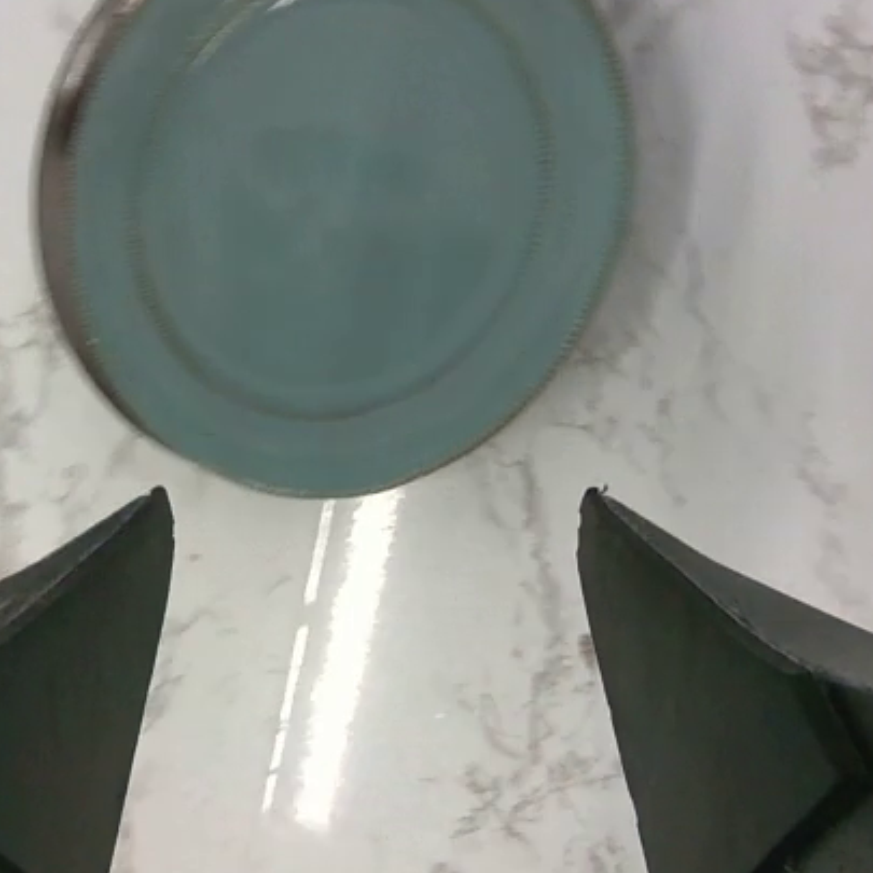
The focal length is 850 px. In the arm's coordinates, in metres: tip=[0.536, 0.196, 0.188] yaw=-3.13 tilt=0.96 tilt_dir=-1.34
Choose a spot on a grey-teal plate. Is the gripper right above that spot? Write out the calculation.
Grey-teal plate: at (335, 184)
Where the gripper would land: (519, 482)
Offset right in the picture ≈ -0.062 m
Offset up in the picture ≈ 0.112 m
Picture right, in the arm's axes = (cos(yaw), sin(yaw)) = (cos(-3.13), sin(-3.13)) = (-1.000, -0.012)
Picture up, in the arm's axes = (-sin(yaw), cos(yaw)) = (0.012, -1.000)
Move = offset right × picture right + offset up × picture up = -0.062 × (-1.000, -0.012) + 0.112 × (0.012, -1.000) = (0.063, -0.111) m
New position = tip + move = (0.536, 0.196) + (0.063, -0.111) = (0.599, 0.085) m
Length of the move = √(0.063² + (-0.111)²) = 0.128 m
Lined up (within 0.02 m)? 0.128 ≥ 0.02, so no
